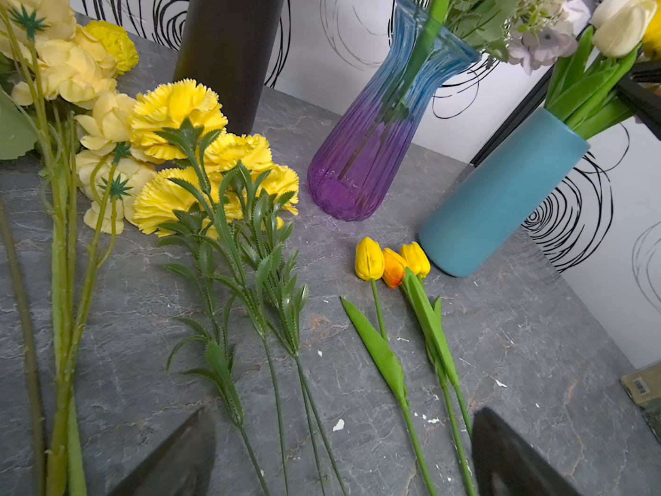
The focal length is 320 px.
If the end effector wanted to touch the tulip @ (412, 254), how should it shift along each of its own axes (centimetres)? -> right 8.4 centimetres / down 10.6 centimetres / forward 28.0 centimetres
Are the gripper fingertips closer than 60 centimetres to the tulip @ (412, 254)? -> yes
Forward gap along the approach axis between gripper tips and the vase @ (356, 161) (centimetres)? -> 30.3 centimetres
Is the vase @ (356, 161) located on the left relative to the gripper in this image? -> no
